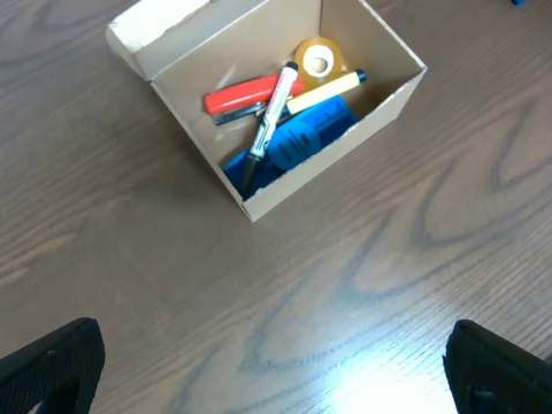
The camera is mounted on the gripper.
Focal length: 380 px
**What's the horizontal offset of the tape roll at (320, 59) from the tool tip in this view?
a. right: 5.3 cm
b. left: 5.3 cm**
a

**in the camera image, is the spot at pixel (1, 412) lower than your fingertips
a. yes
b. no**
a

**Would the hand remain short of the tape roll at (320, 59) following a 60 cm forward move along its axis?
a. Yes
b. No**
b

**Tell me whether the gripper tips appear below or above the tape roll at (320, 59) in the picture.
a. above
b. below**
b

